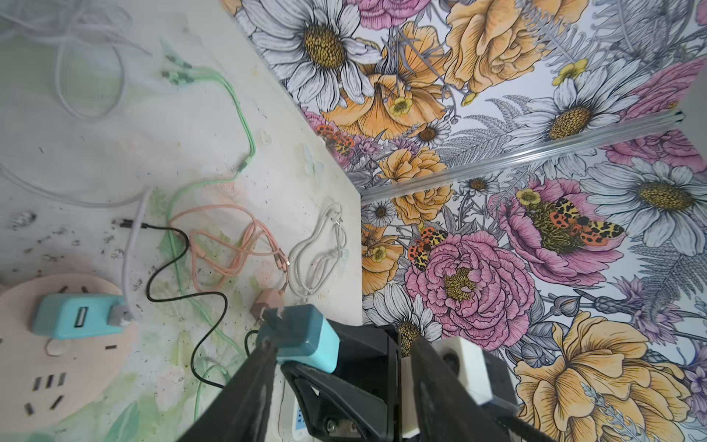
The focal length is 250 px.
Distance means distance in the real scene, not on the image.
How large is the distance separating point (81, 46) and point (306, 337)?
36.4cm

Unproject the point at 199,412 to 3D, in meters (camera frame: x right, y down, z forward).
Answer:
(-0.174, 0.225, 0.298)

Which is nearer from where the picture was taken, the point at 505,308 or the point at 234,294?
the point at 234,294

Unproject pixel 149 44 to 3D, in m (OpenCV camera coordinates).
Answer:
(-0.259, -0.209, 0.329)

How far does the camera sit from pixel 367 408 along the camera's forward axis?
169 millimetres

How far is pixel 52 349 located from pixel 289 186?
0.415 metres

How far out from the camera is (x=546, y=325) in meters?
0.647

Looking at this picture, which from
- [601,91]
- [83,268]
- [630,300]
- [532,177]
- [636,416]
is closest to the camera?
[83,268]

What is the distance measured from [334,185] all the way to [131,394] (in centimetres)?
62.1

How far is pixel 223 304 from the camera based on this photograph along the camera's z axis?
1.165 feet

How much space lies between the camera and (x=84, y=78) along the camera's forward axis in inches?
10.18

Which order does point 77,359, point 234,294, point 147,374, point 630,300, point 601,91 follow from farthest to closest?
point 601,91 → point 630,300 → point 234,294 → point 147,374 → point 77,359

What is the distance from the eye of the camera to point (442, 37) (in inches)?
21.84

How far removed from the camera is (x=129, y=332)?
0.230 metres

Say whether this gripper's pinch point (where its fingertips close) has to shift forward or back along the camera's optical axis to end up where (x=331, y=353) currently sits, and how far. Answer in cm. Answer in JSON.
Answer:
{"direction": "forward", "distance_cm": 7.4}

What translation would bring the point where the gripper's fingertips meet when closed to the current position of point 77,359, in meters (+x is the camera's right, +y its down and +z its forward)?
(-0.211, 0.058, 0.103)

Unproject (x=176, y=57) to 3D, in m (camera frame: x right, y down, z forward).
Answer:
(-0.246, -0.213, 0.364)

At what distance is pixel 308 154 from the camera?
674mm

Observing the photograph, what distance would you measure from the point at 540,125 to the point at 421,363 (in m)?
0.922

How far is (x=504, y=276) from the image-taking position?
0.733 meters

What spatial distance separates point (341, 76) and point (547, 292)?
30.38 inches

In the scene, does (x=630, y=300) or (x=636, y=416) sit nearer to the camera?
(x=636, y=416)

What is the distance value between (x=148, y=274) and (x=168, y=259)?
2.6 cm

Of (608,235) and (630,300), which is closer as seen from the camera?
(630,300)

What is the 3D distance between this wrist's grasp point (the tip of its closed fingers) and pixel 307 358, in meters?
0.073

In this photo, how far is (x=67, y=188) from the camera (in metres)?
0.232

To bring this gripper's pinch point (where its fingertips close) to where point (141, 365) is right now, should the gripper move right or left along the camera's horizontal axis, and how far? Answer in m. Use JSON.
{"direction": "left", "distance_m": 0.209}
